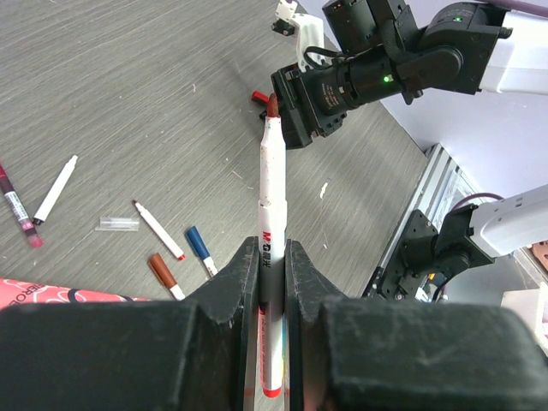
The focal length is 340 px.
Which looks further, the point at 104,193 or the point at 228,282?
the point at 104,193

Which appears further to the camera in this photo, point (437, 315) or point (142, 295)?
point (142, 295)

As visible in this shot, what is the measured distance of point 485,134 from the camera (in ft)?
2.251

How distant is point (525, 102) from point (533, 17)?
39.9 cm

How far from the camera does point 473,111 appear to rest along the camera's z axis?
670 millimetres

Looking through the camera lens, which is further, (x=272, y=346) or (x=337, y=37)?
(x=337, y=37)

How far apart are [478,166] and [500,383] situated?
2.762 ft

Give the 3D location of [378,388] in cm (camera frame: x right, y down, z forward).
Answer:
(0.9, 1.6, 3.0)

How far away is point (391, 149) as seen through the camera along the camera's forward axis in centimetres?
66.3

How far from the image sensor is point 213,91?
48.6cm

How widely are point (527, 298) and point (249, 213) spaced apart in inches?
23.36

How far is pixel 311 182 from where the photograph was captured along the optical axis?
0.532 metres

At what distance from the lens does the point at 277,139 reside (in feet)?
0.352

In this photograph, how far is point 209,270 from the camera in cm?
40.4

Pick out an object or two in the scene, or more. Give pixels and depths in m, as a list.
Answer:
- brown-tipped pen (271, 188): 0.112 m
- pink cloth (50, 293): 0.306 m

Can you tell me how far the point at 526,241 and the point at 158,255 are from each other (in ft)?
1.492

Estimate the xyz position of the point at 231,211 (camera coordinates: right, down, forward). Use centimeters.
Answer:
(-5.7, 0.7, 44.7)

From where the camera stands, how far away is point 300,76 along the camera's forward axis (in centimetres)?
40.6
